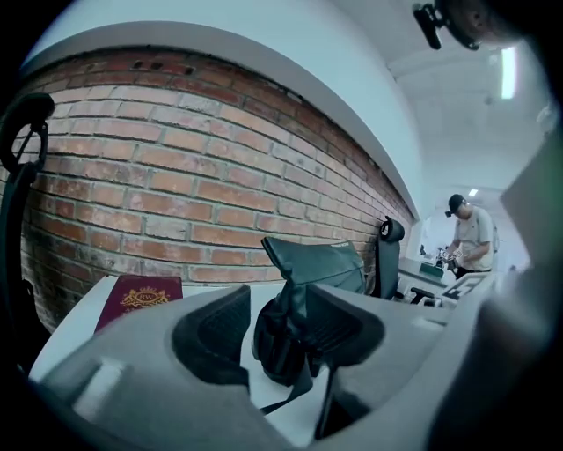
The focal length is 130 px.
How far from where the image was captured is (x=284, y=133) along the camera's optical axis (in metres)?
0.394

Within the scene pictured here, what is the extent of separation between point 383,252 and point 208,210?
0.937 m

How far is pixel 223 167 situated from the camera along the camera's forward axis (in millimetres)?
324

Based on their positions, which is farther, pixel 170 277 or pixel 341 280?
pixel 170 277

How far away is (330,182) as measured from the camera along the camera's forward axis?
0.529 metres

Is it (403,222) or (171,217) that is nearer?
(171,217)

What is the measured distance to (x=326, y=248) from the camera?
25.1cm

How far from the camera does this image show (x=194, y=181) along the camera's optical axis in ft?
0.969

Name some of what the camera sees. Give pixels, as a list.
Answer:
- person (471, 242)

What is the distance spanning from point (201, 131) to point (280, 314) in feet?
1.396

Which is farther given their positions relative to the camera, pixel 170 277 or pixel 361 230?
pixel 361 230

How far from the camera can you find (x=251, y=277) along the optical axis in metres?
0.412

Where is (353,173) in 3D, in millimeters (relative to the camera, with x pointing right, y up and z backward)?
(369, 253, -604)

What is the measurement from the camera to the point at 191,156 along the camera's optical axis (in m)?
0.279

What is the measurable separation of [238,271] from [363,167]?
806 mm

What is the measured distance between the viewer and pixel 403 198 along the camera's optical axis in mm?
1054

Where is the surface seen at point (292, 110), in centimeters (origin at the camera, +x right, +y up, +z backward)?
(4.2, 40.6, -39.1)

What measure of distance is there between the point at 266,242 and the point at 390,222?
0.939 m
